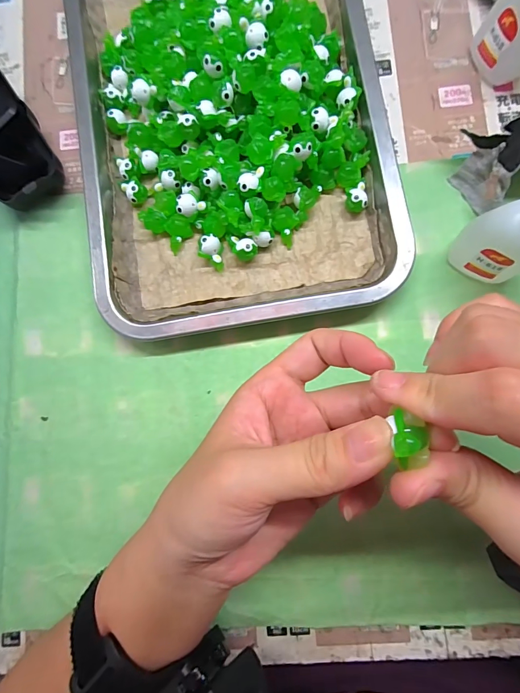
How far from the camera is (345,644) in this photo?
0.224 metres

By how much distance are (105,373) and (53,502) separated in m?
0.094

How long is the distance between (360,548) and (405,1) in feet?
1.290

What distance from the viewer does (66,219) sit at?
266mm

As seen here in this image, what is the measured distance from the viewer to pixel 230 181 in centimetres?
23.3

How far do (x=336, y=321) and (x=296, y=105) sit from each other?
0.139 meters

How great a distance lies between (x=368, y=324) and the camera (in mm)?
249

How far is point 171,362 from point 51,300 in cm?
10.1

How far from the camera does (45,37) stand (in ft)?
0.929

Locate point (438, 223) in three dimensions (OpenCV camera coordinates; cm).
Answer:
(12.5, -8.6, 25.2)

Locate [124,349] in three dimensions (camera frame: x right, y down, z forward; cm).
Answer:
(-9.5, 0.2, 25.3)

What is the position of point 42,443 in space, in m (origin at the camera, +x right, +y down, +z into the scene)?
(-0.150, 0.067, 0.249)

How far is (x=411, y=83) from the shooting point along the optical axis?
26.6cm

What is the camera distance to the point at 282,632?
22.8 cm

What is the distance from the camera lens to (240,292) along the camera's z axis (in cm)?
25.0

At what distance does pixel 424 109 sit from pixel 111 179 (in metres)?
0.233

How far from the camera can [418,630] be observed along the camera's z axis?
0.733 feet

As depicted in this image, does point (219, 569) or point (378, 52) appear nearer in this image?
point (219, 569)

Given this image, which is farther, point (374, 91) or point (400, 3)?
point (400, 3)

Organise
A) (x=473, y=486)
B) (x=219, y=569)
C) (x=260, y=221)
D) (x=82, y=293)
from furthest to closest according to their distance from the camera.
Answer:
(x=82, y=293) > (x=260, y=221) > (x=219, y=569) > (x=473, y=486)

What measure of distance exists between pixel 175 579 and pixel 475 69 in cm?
37.3

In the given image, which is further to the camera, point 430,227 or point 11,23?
point 11,23

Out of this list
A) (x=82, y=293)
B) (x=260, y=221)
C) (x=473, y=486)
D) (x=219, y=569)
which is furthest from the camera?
(x=82, y=293)
